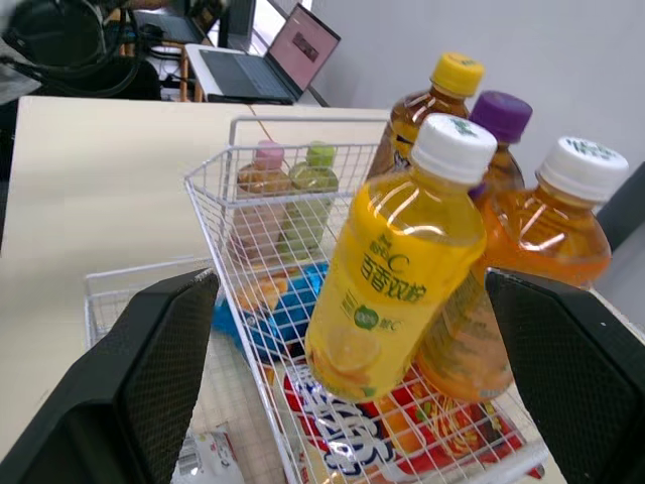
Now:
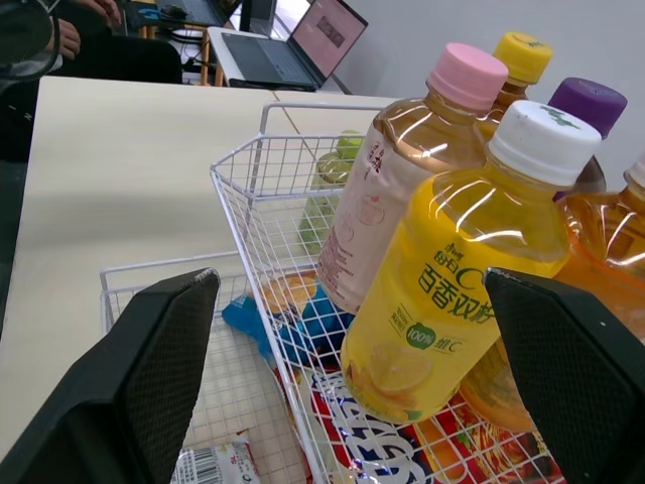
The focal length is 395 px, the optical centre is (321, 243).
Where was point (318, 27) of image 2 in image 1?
[294, 43]
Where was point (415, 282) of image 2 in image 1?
[358, 271]
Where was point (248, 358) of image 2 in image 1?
[227, 357]
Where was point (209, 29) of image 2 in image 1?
[186, 47]
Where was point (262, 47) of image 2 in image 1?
[239, 63]
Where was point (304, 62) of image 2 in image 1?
[281, 76]
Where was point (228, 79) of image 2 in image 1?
[206, 94]
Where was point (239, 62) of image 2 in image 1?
[217, 77]
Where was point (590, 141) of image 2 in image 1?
[485, 147]
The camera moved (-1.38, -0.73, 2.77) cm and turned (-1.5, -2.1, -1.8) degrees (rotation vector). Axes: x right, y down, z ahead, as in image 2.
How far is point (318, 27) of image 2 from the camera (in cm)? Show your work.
Match in image 1: (294, 43)
Lens distortion: small
With the camera's turn undone = (294, 43) rotated by (1.5, 2.1, 1.8) degrees = (315, 30)
Parallax in x = 315 - 318 = -3 px, too small to triangulate
Depth by eye ~ 130.0 cm
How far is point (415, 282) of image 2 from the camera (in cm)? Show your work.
Match in image 1: (358, 271)
Lens distortion: small
With the camera's turn undone = (358, 271) rotated by (1.5, 2.1, 1.8) degrees = (372, 262)
Parallax in x = 372 - 415 = -43 px
Pixels from centre = 372 - 321 = 51 px
Depth = (focal length * move right - pixels from centre * move ahead) / parallax = (395 * (-1.38) - 51 * 2.77) / (-43) = (-545.1 - 141.27) / (-43) = -686.37 / (-43) = 16.0 cm
